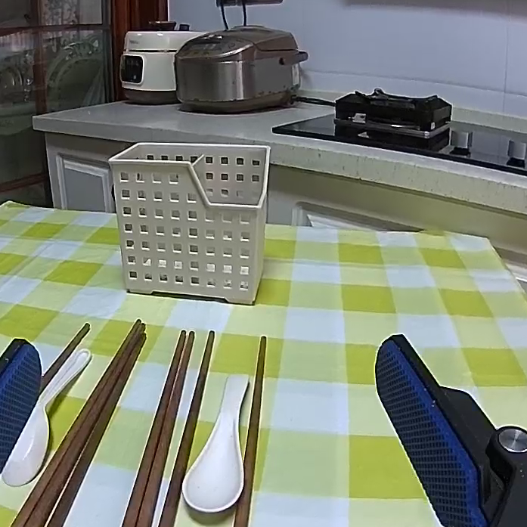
Is the breadth of the basket smaller than 29cm?
yep
Can you estimate how far the basket near column 190, row 204 is from the broad spoon near column 26, row 457 in centimetres?
27.0
Which is farther away in this picture, the broad spoon near column 26, row 457 or the basket?
basket
